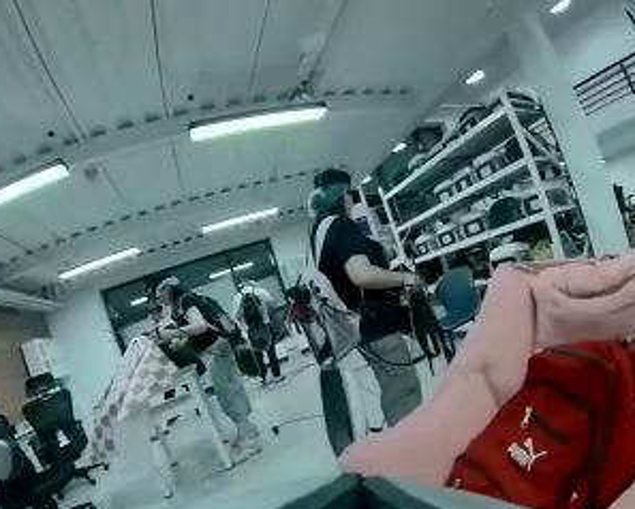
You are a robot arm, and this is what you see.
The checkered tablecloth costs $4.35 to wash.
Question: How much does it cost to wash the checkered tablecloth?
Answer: It costs $4.35 to wash the checkered tablecloth.

Question: Not the pixel distance, the real one: how far is the spot at (559, 413) from the backpack at (556, 426)? Answer in m. Leave out the unit.
Answer: 0.03

Question: Let me know the depth of the backpack at (556, 426). Answer in m. Leave out the unit.
Answer: 0.43

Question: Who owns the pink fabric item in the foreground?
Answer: Can't tell from the photo

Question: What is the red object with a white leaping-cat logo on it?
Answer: A red Puma backpack

Question: Depth-wise, the spot at (522, 375) or the spot at (105, 80): which comes first?
Answer: spot at (522, 375)

Question: i need the depth for the spot at (559, 413)
Answer in m. Leave out the unit.
Answer: 0.45

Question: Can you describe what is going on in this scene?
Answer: Several people wearing gear on their backs are standing and working in a large indoor room with long ceiling lights. There is a table with a checkered cloth, some chairs, and tall white shelves filled with containers. A bag rests on pink fabric in the foreground.

